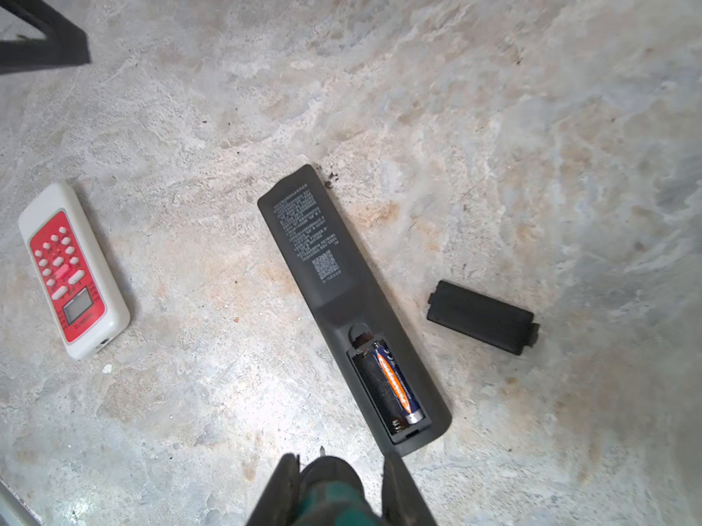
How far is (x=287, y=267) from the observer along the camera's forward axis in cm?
21.8

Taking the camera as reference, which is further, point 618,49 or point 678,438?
point 618,49

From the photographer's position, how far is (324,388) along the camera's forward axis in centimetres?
20.0

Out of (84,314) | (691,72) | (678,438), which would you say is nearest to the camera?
(678,438)

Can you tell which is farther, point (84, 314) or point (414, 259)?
point (84, 314)

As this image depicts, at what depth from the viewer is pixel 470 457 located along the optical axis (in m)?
0.178

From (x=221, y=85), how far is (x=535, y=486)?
324mm

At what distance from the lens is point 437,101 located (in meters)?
0.216

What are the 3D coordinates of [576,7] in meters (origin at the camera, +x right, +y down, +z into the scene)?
(0.131, -0.139, 0.208)

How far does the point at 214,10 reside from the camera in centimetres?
26.4

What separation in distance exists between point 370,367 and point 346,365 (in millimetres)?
15

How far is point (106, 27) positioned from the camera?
0.942 ft

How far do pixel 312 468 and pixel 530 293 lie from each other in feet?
0.499

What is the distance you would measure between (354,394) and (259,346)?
0.074 metres

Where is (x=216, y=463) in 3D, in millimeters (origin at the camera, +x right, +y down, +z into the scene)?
(-93, 130, 205)

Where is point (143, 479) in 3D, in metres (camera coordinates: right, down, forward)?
(-0.153, 0.148, 0.213)

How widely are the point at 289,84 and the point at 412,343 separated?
0.193m

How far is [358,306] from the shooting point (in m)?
0.189

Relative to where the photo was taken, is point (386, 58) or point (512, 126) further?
point (386, 58)

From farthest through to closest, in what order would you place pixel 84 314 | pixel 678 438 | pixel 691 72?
pixel 84 314 > pixel 691 72 > pixel 678 438

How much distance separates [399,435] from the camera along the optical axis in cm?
17.3

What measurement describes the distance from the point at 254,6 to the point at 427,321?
257 millimetres

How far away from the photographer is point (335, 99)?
231 millimetres
